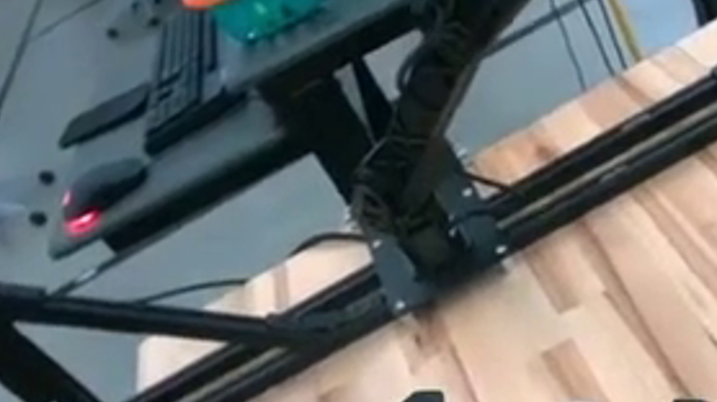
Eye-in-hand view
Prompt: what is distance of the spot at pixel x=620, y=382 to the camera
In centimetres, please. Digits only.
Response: 61.3

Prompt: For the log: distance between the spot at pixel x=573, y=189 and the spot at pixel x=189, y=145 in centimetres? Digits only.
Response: 56.7

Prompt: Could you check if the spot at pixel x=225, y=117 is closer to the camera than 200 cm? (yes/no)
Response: Yes

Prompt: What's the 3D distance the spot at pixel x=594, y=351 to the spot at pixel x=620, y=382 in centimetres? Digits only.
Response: 4.1

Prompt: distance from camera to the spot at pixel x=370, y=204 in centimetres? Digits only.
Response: 75.4

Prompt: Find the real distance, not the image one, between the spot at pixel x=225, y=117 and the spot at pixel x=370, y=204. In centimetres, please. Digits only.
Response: 48.0

